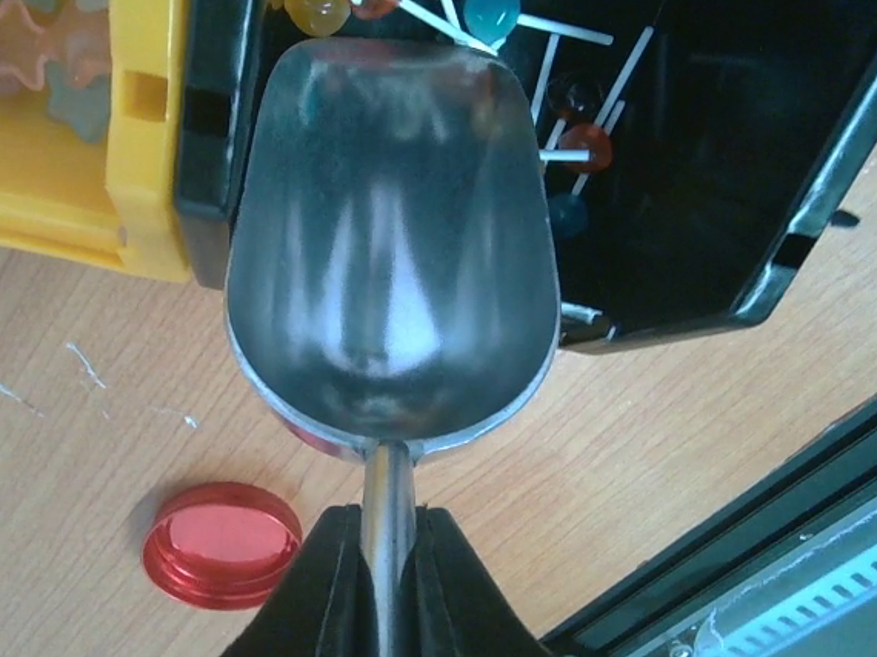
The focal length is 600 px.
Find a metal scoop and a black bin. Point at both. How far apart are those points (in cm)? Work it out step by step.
Metal scoop: pixel (394, 297), depth ≈ 10.7 cm
Black bin: pixel (746, 133), depth ≈ 12.9 cm
Difference in the image plane ≈ 8.5 cm
Depth difference = 12.9 − 10.7 = 2.2 cm
Straight-line distance = √(difference in the image plane² + depth difference²) = √(8.5² + 2.2²) = 8.8 cm
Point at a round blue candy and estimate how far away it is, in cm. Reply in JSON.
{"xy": [493, 6], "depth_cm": 15.1}
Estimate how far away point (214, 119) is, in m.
0.095
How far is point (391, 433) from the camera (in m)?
0.092
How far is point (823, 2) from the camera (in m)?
0.115
